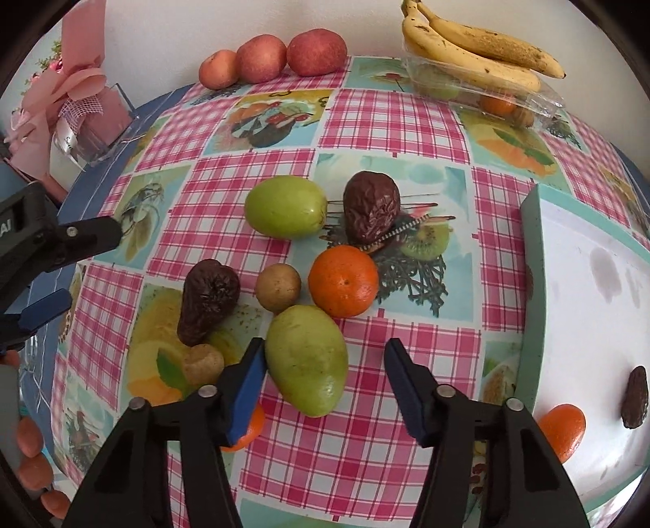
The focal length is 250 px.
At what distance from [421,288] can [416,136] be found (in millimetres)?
129

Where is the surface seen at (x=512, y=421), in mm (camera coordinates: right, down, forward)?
(59, 45, 52)

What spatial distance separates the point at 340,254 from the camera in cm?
12.0

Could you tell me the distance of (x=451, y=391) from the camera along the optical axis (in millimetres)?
71

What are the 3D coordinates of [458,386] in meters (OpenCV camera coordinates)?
(0.074, 0.059, 0.114)

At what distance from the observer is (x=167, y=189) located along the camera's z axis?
0.200m

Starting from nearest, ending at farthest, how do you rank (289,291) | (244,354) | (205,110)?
(244,354) → (289,291) → (205,110)

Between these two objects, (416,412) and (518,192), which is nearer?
(416,412)

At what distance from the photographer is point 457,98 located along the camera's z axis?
180 millimetres

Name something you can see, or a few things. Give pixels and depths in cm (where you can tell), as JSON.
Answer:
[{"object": "dark fruit", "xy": [636, 396]}, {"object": "small brown fruit", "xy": [278, 287], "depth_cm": 12.5}, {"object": "teal-rimmed white tray", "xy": [528, 260], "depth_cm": 11.7}, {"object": "green mango-like fruit", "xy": [307, 360], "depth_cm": 9.6}]

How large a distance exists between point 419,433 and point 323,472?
0.077 meters

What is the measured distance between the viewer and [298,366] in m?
0.096

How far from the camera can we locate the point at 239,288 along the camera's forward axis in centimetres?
13.7

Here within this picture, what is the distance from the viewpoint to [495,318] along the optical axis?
0.398 ft

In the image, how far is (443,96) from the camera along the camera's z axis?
7.26 inches

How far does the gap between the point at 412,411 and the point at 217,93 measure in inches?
16.49

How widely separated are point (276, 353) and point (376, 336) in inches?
2.24

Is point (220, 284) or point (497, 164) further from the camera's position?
point (497, 164)
